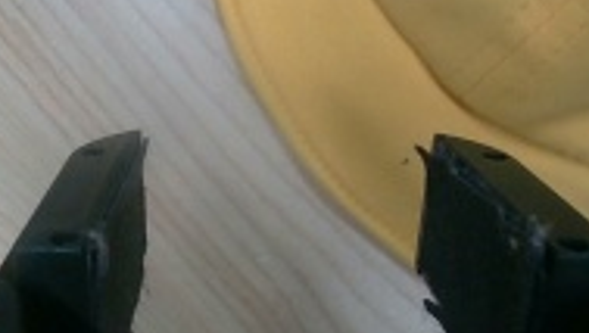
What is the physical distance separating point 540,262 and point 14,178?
0.135 meters

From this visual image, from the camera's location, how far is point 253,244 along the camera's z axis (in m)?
0.179

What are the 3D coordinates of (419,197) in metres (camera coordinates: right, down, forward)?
(0.031, 0.008, 0.179)

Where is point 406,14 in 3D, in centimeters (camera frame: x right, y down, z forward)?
(2.5, -3.5, 15.7)

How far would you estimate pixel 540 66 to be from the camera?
0.465 feet

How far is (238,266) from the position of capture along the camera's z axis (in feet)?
0.578

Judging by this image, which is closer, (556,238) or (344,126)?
(556,238)

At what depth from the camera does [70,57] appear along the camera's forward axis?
0.181 m

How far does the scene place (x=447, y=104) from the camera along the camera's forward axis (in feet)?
0.556

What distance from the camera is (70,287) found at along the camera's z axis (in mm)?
71

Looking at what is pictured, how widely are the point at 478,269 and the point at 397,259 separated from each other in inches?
3.86

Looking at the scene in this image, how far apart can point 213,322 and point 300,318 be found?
2.3 centimetres

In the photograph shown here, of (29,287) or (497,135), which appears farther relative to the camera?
(497,135)

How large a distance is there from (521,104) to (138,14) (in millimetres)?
104

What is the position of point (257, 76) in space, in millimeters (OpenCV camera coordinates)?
(-11, -25, 187)

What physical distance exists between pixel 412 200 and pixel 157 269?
0.068 metres

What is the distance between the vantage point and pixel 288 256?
0.180m

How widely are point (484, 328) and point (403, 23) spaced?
0.092 meters

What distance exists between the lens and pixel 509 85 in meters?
0.149

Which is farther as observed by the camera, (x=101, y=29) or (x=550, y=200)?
(x=101, y=29)

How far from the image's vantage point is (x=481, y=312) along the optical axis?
8.8 centimetres
